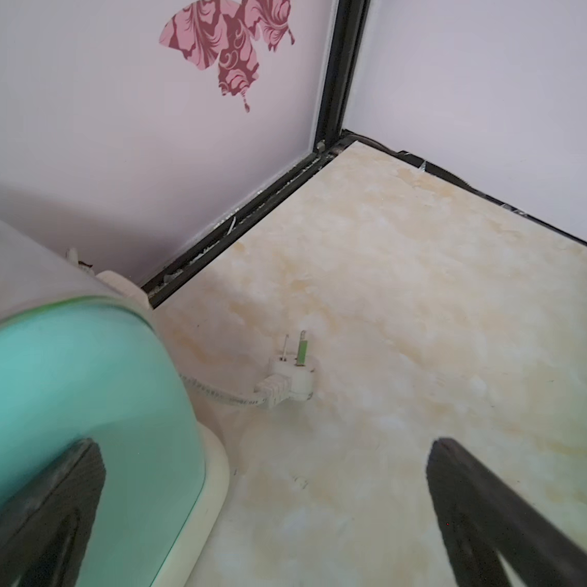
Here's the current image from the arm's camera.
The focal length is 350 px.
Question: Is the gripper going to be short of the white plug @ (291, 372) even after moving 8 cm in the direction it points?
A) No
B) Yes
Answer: B

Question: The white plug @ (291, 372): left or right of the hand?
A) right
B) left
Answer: A

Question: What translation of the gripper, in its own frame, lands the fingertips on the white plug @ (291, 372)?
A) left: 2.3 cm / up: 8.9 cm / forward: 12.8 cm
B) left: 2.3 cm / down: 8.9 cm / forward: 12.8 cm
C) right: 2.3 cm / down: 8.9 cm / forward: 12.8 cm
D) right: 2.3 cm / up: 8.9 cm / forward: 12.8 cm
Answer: C

